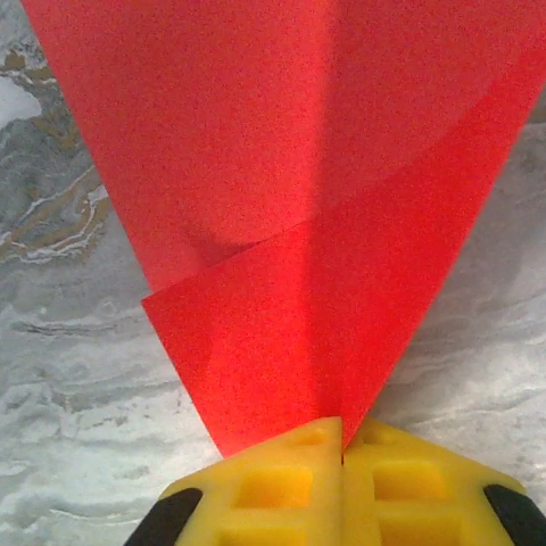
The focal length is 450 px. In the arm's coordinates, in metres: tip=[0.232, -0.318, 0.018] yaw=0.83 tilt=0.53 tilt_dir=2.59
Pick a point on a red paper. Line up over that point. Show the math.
Red paper: at (354, 125)
Where the gripper would land: (340, 437)
Error right in the picture ≈ 0.004 m
Error up in the picture ≈ 0.066 m
Picture right, in the arm's axes = (cos(yaw), sin(yaw)) = (cos(0.83), sin(0.83)) = (0.675, 0.738)
Picture up, in the arm's axes = (-sin(yaw), cos(yaw)) = (-0.738, 0.675)
Move = error right · picture right + error up · picture up = 0.004 · (0.675, 0.738) + 0.066 · (-0.738, 0.675) = (-0.046, 0.048) m
New position = tip + move = (0.232, -0.318) + (-0.046, 0.048) = (0.186, -0.270) m
Distance to move = √((-0.046)² + 0.048²) = 0.066 m
Lined up to begin with (within 0.02 m)? 0.066 ≥ 0.02, so no
